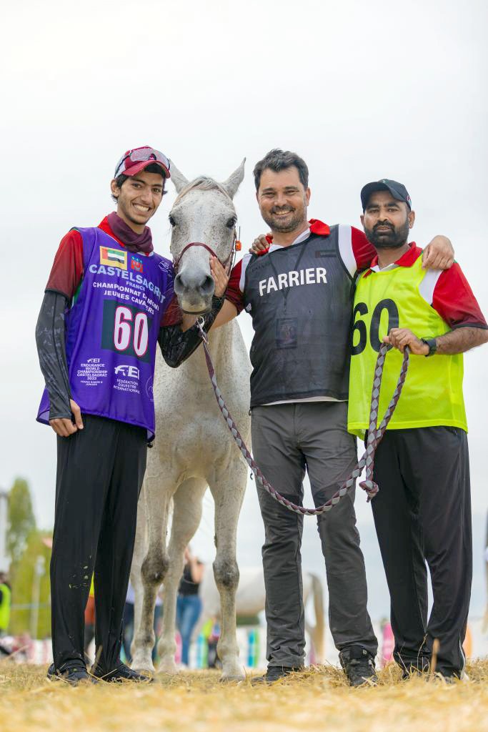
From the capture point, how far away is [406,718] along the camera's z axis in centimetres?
233

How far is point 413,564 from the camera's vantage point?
13.8ft

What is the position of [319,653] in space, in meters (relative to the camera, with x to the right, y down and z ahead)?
(1.30, 4.94, 13.82)

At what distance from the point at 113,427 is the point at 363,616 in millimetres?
1554

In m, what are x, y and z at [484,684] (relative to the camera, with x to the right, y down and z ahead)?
(0.99, 1.31, 3.30)

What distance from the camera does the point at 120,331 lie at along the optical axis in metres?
4.13

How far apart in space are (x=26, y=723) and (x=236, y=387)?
133 inches

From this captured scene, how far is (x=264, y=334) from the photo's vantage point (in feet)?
14.7

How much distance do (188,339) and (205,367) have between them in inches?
24.6

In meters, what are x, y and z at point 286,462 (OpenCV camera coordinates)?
(0.23, 0.52, 4.32)

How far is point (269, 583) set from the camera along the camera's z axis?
4273mm

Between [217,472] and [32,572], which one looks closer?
[217,472]

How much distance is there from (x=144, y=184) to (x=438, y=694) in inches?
117

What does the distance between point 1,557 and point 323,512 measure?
4166 cm

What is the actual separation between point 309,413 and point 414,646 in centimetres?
130

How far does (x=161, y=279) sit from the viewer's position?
178 inches

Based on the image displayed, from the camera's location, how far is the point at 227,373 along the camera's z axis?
543 cm

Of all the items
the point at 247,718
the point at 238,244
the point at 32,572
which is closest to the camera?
the point at 247,718

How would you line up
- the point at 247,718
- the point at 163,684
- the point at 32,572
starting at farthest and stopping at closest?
1. the point at 32,572
2. the point at 163,684
3. the point at 247,718

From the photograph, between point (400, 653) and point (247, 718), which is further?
point (400, 653)

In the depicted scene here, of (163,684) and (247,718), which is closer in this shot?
(247,718)

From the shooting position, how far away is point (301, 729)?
2.12 meters

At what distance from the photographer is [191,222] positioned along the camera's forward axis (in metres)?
4.62
